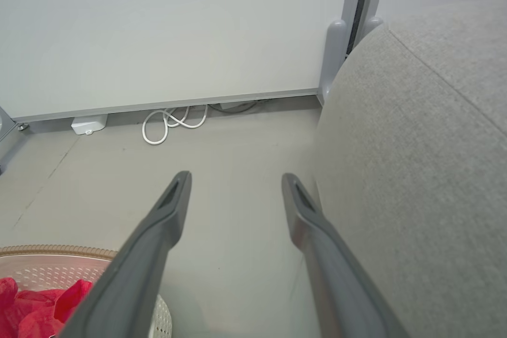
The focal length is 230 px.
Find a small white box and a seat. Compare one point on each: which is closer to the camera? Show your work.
Small white box: pixel (88, 124), depth ≈ 70.6 cm
Seat: pixel (423, 187), depth ≈ 14.0 cm
Compare the depths: 14.0 < 70.6
Closer to the camera: seat
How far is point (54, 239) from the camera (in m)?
0.480
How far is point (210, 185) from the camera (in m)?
0.535
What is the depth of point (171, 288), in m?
0.395
